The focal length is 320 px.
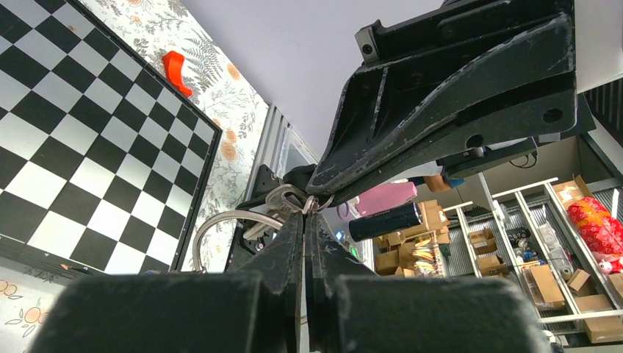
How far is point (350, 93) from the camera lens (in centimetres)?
17.5

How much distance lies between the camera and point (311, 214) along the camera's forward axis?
0.445 feet

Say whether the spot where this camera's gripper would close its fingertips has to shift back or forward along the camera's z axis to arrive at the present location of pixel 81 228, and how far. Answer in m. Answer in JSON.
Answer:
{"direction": "forward", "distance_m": 0.169}

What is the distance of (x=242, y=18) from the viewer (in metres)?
0.666

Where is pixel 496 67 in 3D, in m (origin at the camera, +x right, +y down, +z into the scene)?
(0.076, -0.047, 0.130)

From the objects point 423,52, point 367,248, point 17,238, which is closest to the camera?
point 423,52

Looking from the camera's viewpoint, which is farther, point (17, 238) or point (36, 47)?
point (36, 47)

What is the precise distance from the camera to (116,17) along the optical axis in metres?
0.473

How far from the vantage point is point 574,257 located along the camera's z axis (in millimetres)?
3251

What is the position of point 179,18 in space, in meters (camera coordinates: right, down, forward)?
(-0.257, -0.311, 0.603)

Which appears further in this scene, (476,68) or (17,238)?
(17,238)

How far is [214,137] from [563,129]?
495 millimetres

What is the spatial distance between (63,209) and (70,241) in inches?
1.29

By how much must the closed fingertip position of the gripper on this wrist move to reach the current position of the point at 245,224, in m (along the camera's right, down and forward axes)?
(-0.119, 0.061, 0.414)

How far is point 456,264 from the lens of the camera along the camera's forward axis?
12.907 feet

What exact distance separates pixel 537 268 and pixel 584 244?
1.594 ft

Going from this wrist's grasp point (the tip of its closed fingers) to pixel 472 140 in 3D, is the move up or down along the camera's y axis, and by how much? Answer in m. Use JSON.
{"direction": "up", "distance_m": 0.038}

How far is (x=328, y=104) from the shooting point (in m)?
0.815

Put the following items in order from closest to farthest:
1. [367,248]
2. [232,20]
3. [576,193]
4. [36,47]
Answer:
[36,47]
[232,20]
[367,248]
[576,193]

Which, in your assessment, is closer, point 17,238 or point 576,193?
point 17,238

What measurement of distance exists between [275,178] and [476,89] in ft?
1.835

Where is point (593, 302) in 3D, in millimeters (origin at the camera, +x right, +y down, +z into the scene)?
(2627, 1146, 2925)

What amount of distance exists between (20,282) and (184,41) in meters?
0.472

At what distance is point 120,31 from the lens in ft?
1.546

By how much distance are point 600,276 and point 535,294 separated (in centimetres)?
56.4

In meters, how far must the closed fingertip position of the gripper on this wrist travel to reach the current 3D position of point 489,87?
0.098

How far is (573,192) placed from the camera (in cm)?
344.4
